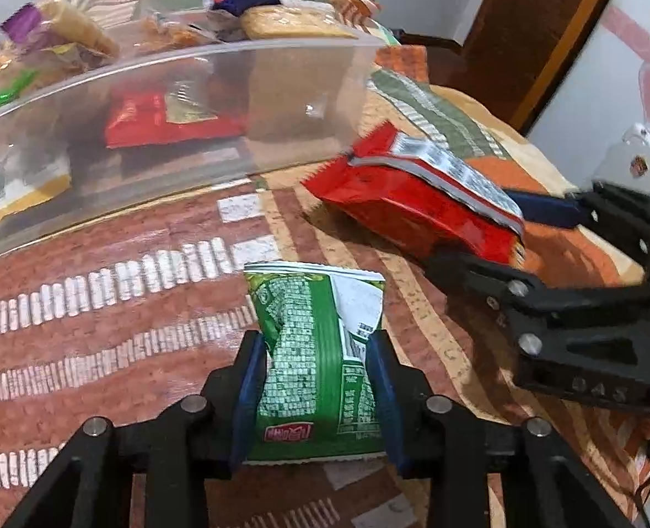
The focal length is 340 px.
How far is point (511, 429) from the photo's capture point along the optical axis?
0.230 ft

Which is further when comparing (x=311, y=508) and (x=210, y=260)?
(x=210, y=260)

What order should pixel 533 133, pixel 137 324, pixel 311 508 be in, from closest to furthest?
pixel 311 508 → pixel 137 324 → pixel 533 133

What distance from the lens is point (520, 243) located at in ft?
0.470

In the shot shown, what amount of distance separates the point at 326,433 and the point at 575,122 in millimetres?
1306

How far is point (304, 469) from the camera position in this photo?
10.1cm

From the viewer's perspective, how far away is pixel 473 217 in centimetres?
14.5

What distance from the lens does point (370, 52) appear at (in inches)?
5.64

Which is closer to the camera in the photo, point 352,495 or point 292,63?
point 352,495

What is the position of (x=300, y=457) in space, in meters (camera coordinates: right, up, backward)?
(-0.008, -0.063, -0.098)

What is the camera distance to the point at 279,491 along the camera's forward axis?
0.095 meters

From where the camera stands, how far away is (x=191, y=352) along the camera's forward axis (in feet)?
0.391

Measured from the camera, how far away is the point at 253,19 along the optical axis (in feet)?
0.456

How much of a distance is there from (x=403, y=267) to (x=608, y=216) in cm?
11.2

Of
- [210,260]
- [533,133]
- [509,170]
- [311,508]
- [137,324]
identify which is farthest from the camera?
[533,133]

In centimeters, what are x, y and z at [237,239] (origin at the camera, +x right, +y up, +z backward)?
(-3.9, 1.1, -15.0)

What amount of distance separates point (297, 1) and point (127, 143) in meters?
0.278

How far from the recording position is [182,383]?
0.365ft

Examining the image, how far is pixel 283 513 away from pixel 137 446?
2.22 inches

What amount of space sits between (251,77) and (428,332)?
0.135 meters

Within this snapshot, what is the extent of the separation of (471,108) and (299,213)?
10.76 inches

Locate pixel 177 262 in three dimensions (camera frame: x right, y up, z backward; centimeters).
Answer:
(-6.4, 0.0, -13.8)

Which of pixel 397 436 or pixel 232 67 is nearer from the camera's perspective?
pixel 397 436
